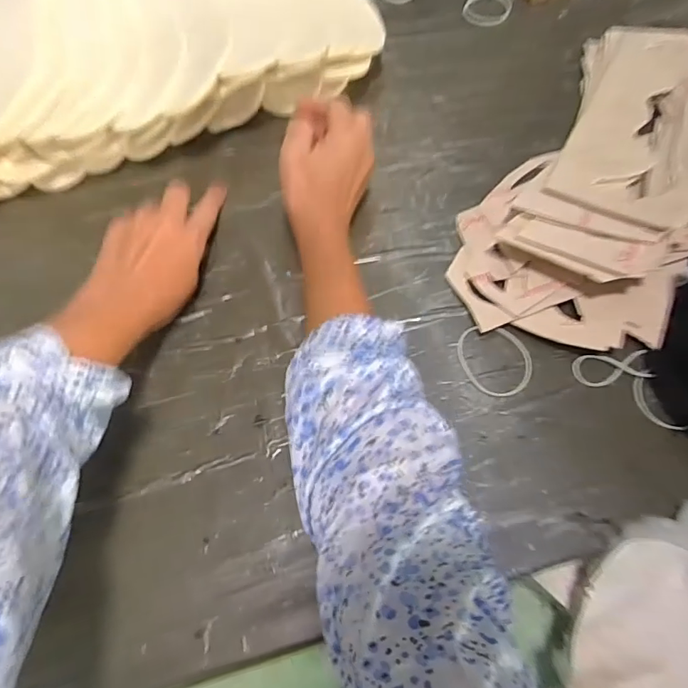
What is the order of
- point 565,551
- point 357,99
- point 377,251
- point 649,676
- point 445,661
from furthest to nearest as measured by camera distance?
point 357,99
point 377,251
point 565,551
point 649,676
point 445,661

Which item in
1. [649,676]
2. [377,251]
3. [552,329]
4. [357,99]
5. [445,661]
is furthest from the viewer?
[357,99]

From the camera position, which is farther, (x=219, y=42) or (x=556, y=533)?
(x=219, y=42)

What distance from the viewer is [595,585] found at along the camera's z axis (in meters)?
0.295

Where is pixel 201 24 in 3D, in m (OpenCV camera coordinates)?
(-0.127, -0.285, 0.472)

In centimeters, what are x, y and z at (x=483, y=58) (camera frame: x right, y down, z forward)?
(13.9, -28.3, 51.9)

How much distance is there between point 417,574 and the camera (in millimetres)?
225

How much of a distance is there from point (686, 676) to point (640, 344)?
0.207m

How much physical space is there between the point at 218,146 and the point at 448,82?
0.231 metres

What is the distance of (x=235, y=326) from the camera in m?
0.402

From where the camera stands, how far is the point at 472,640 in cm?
20.2

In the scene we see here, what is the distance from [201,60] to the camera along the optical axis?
44.4 cm

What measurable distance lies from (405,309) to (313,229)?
0.093 meters

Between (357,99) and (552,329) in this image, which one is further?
(357,99)

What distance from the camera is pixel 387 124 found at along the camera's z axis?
0.481 meters

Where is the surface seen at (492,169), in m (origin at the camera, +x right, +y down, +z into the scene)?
(0.131, -0.152, 0.453)

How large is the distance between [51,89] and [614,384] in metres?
0.507

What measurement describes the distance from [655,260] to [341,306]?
0.221m

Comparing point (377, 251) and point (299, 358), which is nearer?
point (299, 358)

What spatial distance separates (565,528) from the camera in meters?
0.318

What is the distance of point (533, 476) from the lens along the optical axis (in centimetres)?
33.2

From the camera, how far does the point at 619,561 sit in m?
0.295

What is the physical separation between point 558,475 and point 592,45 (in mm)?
430
